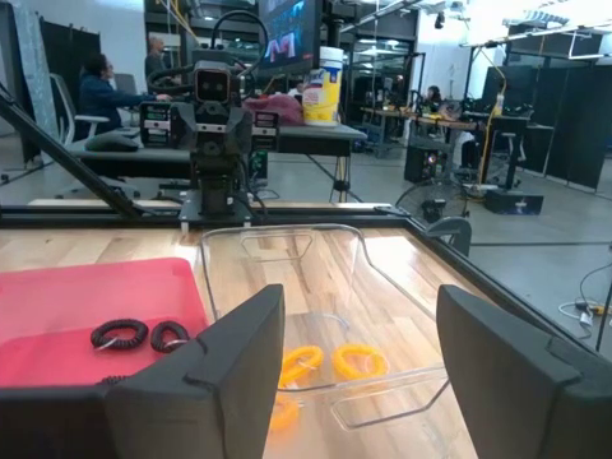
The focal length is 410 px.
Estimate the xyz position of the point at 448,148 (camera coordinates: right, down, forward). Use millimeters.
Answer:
(1522, -866, 4351)

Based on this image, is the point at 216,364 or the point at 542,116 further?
the point at 542,116

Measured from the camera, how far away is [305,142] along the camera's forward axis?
1.07 metres

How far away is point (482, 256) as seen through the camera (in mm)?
3034

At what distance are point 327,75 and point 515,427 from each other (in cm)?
114.6

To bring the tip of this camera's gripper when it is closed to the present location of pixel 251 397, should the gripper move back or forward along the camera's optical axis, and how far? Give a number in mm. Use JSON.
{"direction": "back", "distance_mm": 34}

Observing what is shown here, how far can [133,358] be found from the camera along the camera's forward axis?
389mm

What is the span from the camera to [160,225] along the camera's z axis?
731mm

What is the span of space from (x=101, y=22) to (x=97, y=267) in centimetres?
512.9

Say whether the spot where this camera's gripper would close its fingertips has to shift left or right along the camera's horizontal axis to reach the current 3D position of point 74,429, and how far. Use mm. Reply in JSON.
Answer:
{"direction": "left", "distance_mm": 36}

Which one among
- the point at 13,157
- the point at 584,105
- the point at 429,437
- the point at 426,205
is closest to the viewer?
the point at 429,437

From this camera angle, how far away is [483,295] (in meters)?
0.55

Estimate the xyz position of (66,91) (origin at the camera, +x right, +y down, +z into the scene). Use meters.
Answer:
(-2.006, -1.164, 3.555)

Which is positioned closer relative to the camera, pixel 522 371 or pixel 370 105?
pixel 522 371

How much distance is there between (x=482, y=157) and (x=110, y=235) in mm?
4246

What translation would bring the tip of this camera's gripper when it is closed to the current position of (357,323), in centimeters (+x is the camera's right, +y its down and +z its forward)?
(4.4, 8.8, 36.3)

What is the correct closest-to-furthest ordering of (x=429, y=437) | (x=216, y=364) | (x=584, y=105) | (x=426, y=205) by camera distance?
(x=216, y=364) → (x=429, y=437) → (x=426, y=205) → (x=584, y=105)

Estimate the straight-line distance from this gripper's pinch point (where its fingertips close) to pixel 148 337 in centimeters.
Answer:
36.6

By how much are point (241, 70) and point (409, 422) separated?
496 mm

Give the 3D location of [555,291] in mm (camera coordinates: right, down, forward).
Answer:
(1590, 394, 2543)

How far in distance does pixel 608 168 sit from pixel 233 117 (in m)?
6.27

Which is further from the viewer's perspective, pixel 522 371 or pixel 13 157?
pixel 13 157

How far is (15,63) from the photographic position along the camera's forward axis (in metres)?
3.74

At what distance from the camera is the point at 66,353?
0.39 metres

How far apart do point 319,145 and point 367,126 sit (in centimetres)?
452.4

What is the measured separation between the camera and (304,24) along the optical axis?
1037mm

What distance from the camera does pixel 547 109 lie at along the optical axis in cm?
517.3
